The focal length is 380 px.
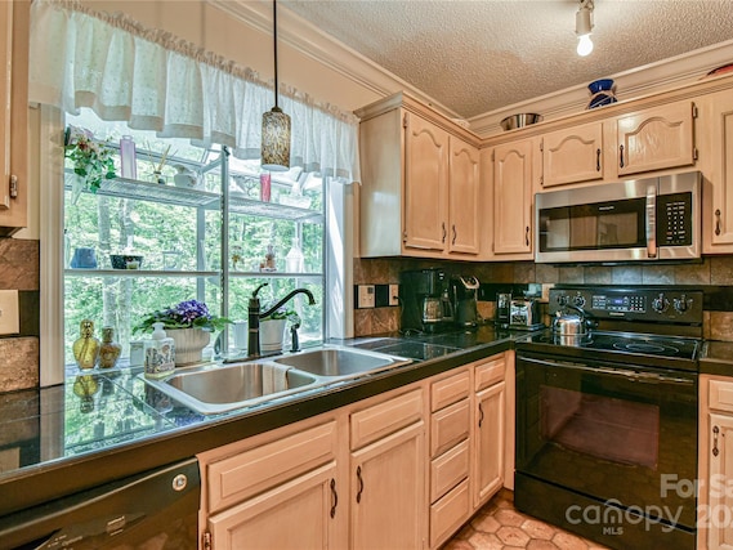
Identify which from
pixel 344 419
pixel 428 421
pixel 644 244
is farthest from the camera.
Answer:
pixel 644 244

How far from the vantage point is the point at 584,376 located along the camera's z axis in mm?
1800

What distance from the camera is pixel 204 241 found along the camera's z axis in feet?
5.88

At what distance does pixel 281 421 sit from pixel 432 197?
60.7 inches

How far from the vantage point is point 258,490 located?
1.03 meters

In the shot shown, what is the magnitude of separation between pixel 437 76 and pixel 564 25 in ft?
2.45

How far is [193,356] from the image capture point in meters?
1.55

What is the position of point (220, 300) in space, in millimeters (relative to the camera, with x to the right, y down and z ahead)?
(-677, 121, 1818)

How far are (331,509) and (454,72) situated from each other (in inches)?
93.2

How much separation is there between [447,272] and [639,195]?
1.13 m

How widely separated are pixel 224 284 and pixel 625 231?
2076mm

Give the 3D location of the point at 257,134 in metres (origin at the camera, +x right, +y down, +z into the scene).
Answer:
(-0.47, -0.60, 1.66)

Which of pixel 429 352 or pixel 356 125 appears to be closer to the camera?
pixel 429 352

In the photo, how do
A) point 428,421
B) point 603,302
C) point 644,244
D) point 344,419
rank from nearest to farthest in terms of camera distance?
point 344,419, point 428,421, point 644,244, point 603,302

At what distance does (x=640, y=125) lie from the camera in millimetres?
1980

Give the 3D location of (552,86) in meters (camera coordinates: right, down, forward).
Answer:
(1.24, -1.25, 2.50)

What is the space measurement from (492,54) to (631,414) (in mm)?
1985

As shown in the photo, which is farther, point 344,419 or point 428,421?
point 428,421

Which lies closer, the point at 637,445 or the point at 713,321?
the point at 637,445

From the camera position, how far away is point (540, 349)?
1.96 meters

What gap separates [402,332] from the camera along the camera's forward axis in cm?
234

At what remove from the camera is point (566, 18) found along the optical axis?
71.6 inches

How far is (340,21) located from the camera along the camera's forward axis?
1.88m
